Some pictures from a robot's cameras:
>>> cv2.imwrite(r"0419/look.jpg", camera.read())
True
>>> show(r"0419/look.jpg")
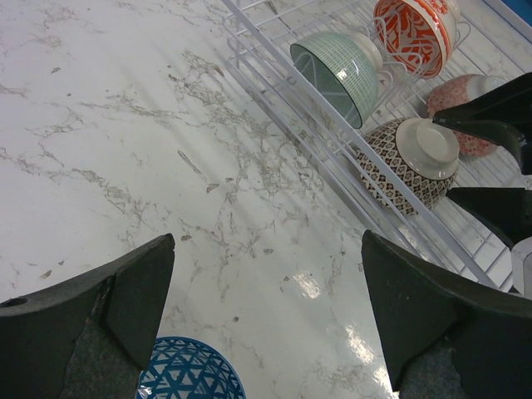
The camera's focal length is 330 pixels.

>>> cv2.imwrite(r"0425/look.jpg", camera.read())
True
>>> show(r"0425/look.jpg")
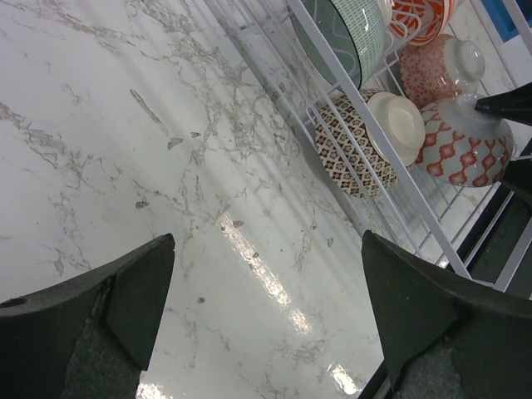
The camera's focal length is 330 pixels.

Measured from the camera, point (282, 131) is 339 mm away.
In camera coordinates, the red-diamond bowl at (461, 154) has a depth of 320 mm.
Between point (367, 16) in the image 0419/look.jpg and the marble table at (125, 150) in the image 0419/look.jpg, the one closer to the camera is the marble table at (125, 150) in the image 0419/look.jpg.
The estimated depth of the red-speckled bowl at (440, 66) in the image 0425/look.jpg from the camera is 376 mm.
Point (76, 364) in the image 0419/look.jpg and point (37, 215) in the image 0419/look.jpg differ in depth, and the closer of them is point (76, 364) in the image 0419/look.jpg.
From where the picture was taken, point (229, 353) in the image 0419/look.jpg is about 298 mm away.
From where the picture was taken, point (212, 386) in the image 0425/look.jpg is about 267 mm away.
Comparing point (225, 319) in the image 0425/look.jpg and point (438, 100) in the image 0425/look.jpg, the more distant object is point (438, 100) in the image 0425/look.jpg.
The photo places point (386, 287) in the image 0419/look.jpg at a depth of 116 mm.
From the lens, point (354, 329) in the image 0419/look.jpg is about 328 mm away.
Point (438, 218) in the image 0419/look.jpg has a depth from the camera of 398 mm.
